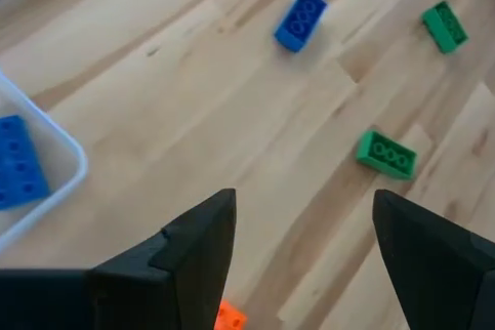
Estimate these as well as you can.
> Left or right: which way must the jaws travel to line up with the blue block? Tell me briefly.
Left, I think.
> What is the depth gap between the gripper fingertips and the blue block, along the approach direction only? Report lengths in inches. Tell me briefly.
About 4.8 inches, forward only.
